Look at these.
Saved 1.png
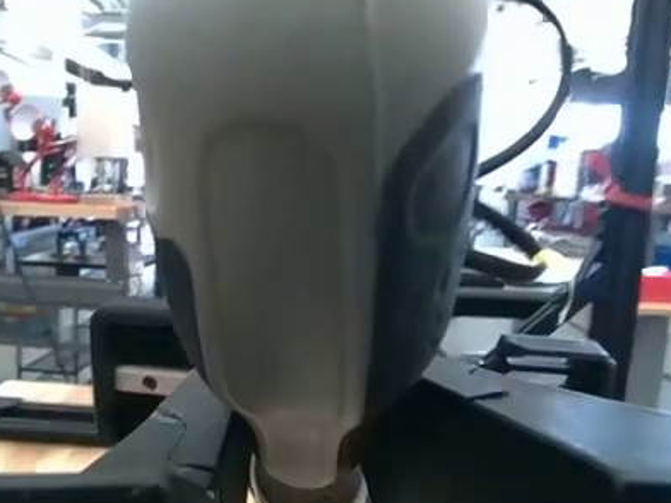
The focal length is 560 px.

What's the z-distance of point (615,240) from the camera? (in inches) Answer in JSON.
{"value_in": 23.6}
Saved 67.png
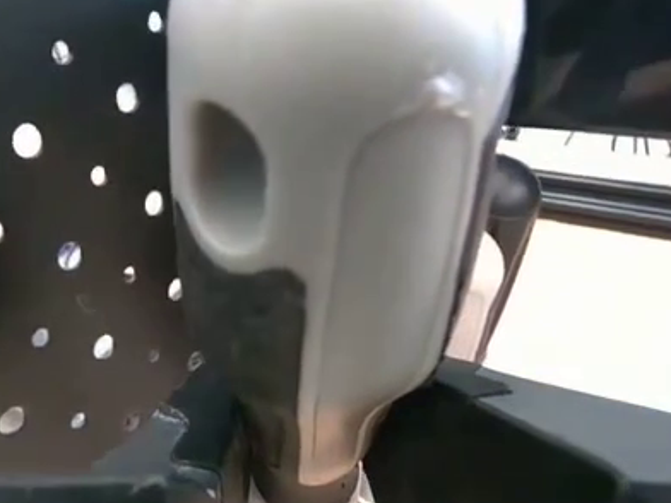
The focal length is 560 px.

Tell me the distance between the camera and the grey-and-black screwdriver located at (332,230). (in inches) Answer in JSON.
{"value_in": 2.2}
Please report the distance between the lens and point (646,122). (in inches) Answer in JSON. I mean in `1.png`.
{"value_in": 23.2}
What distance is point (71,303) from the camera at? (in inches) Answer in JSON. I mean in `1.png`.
{"value_in": 79.8}
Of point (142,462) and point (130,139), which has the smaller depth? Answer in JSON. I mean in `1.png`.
{"value": "point (142,462)"}
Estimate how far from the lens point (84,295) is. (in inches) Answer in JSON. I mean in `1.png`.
{"value_in": 79.4}
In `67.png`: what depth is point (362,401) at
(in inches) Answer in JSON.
{"value_in": 2.8}
